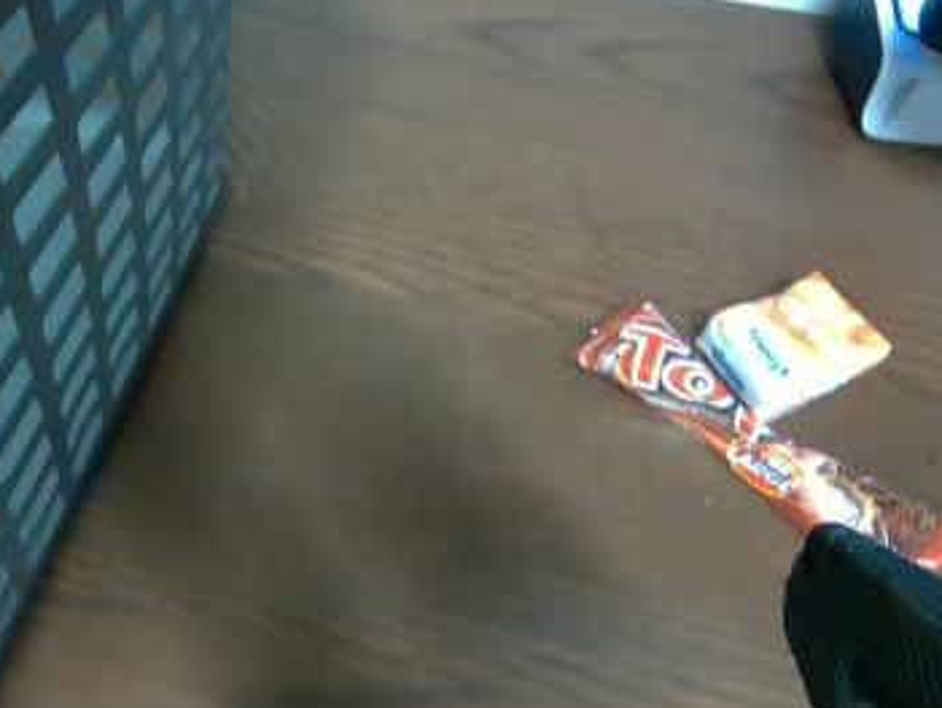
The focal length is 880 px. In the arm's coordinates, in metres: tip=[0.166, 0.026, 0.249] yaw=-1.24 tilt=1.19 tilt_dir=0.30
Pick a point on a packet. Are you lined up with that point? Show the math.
Packet: pixel (639, 354)
Going straight down, the gripper lands: below the picture
Error right in the picture ≈ 0.144 m
Error up in the picture ≈ 0.205 m
Picture right, in the arm's axes = (cos(yaw), sin(yaw)) = (cos(-1.24), sin(-1.24)) = (0.325, -0.946)
Picture up, in the arm's axes = (-sin(yaw), cos(yaw)) = (0.946, 0.325)
Move = error right · picture right + error up · picture up = 0.144 · (0.325, -0.946) + 0.205 · (0.946, 0.325) = (0.241, -0.070) m
Target = tip + move = (0.166, 0.026) + (0.241, -0.070) = (0.407, -0.044) m
Distance to move = √(0.241² + (-0.070)²) = 0.251 m
Lined up (within 0.02 m)? 0.251 ≥ 0.02, so no
